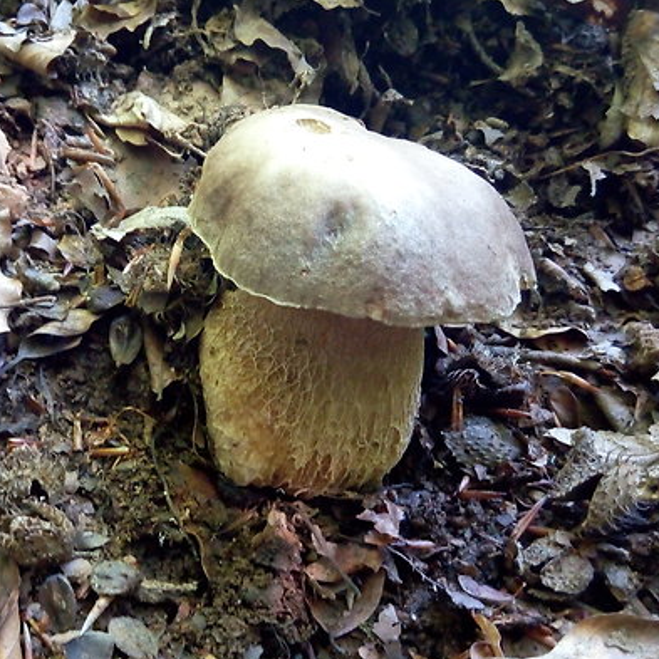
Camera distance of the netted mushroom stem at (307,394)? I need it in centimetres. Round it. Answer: Approx. 29 cm
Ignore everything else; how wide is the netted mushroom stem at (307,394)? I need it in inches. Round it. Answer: Approx. 3 in
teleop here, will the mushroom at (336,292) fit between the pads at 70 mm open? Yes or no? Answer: No
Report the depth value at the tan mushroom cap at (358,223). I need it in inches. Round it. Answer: Approx. 10 in
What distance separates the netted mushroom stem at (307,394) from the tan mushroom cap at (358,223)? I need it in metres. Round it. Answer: Approx. 0.06 m
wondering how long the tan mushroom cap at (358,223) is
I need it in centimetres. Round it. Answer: Approx. 9 cm
